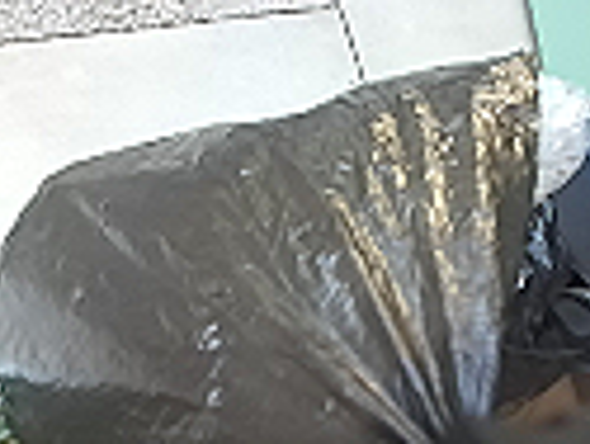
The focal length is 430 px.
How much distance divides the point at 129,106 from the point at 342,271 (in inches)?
29.50

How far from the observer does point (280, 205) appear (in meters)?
0.14

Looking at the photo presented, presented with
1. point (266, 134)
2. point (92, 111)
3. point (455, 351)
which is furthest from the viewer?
point (92, 111)

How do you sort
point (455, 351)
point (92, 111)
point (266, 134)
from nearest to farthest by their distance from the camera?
point (455, 351) → point (266, 134) → point (92, 111)

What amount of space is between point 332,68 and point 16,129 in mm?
563

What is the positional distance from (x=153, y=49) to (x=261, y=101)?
214 millimetres

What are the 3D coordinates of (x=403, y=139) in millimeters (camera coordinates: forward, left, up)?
(141, -36, 28)

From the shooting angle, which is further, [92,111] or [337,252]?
[92,111]

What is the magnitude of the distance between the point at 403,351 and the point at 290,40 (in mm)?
830

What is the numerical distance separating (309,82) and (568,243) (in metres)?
0.55

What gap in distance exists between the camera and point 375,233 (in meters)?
0.13

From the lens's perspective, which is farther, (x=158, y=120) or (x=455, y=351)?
(x=158, y=120)

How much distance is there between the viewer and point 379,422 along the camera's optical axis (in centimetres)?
11.2

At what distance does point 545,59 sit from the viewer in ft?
3.18

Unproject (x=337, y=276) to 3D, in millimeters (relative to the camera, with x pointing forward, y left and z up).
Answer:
(123, -12, -16)

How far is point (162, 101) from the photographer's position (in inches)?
30.90

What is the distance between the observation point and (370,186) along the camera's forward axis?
5.26 inches

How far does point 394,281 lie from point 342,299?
0.052 feet

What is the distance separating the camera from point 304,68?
2.759 ft

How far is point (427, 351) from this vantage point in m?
0.12

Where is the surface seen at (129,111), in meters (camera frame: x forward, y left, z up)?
(0.772, 0.287, 0.194)

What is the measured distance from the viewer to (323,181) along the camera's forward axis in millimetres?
136

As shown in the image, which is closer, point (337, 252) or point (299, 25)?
point (337, 252)
